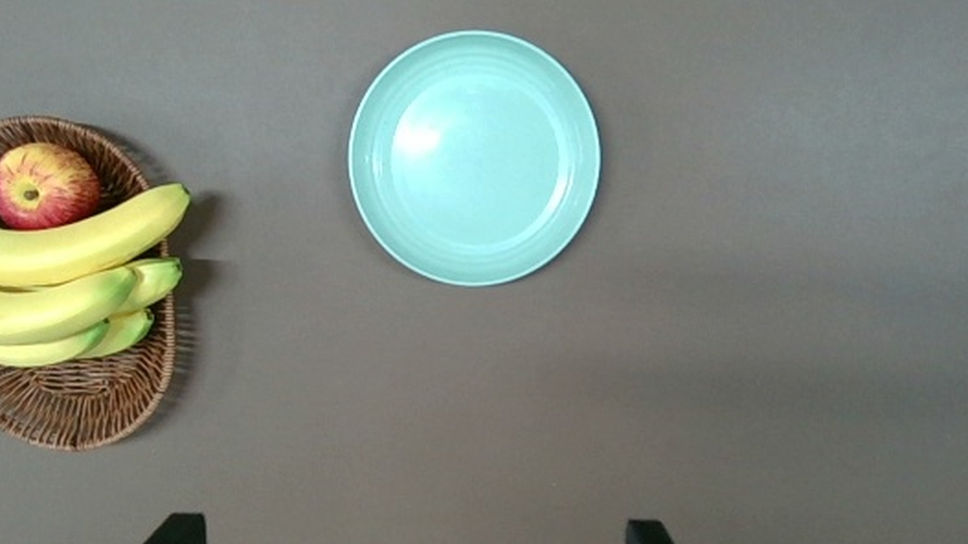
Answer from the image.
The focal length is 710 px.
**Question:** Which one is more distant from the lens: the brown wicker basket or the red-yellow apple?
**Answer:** the brown wicker basket

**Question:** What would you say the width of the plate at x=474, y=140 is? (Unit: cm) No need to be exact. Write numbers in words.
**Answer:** twenty centimetres

